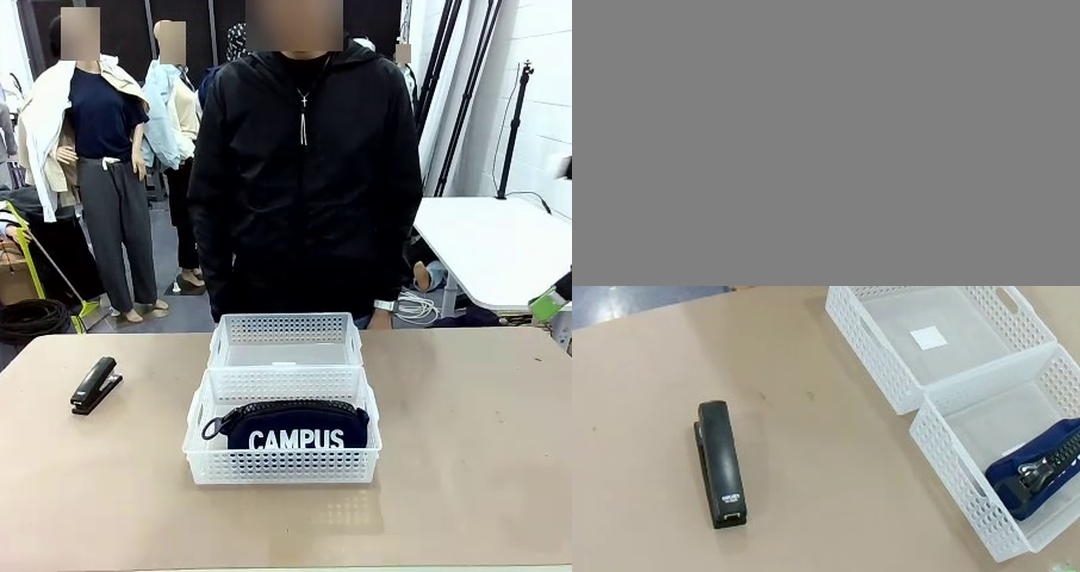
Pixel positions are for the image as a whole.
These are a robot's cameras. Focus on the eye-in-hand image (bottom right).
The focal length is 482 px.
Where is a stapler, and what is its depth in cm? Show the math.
Location: (720, 463)
Edge pixels: (707, 401), (731, 526)
Apparent span = √((731 − 707)² + (526 − 401)²) = 127 px
Actual span ≈ 12.1 cm
Depth = focal length × actual span ÷ apparent span = 482 × 12.1 ÷ 127 = 45.9 cm
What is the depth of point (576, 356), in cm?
45.6
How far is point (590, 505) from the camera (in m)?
0.394
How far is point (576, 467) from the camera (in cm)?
40.4
